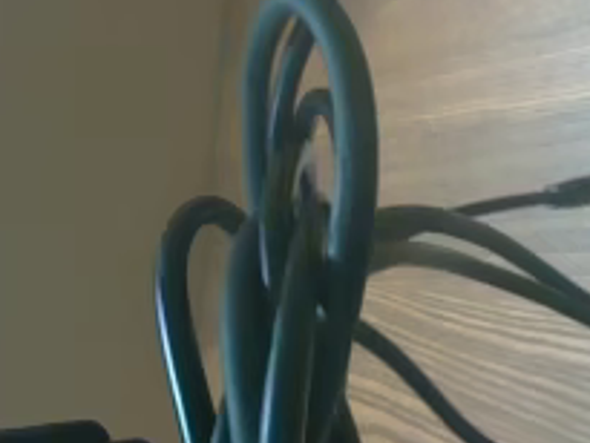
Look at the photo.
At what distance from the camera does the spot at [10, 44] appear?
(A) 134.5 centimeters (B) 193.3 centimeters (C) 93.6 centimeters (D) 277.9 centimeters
C
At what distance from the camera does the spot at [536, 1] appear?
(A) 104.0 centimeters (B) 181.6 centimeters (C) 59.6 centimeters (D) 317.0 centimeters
C
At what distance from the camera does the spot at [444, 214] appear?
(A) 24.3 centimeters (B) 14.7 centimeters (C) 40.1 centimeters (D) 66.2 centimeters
D
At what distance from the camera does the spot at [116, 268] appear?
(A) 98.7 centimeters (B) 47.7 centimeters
A
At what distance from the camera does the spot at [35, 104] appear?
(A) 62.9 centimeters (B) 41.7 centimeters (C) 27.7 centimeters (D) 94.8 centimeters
D
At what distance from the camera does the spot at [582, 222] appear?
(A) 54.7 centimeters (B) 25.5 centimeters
A
